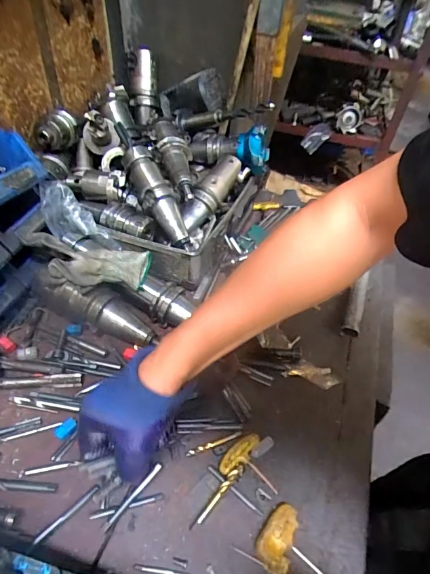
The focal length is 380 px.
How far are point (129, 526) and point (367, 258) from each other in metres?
0.343

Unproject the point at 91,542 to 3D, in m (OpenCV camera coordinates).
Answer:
(-0.117, 0.242, 0.361)

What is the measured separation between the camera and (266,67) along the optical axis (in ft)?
2.141

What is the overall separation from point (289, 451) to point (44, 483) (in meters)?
0.268

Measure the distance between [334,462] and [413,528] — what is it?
11.0 cm

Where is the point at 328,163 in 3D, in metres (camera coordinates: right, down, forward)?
(0.523, -0.567, 1.753)

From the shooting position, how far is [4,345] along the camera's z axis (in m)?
0.491

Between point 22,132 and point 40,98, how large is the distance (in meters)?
0.066

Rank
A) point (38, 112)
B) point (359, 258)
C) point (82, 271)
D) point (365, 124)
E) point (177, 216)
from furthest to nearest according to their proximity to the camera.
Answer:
1. point (365, 124)
2. point (38, 112)
3. point (177, 216)
4. point (82, 271)
5. point (359, 258)

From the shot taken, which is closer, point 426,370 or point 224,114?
point 224,114

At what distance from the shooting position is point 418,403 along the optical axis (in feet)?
4.777

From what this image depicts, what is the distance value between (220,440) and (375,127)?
1460 millimetres

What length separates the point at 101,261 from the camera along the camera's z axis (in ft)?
1.607

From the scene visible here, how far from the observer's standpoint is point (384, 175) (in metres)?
0.316

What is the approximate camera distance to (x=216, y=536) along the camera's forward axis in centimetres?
37.4

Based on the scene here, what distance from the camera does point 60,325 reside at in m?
0.535

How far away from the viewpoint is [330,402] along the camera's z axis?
0.483 meters

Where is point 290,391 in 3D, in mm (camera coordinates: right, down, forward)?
(97, 135, 491)

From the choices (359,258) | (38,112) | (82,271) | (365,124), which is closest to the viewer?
(359,258)

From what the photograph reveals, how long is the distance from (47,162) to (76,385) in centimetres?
33.4

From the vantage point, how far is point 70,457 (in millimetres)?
408

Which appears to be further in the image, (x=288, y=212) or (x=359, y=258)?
(x=288, y=212)
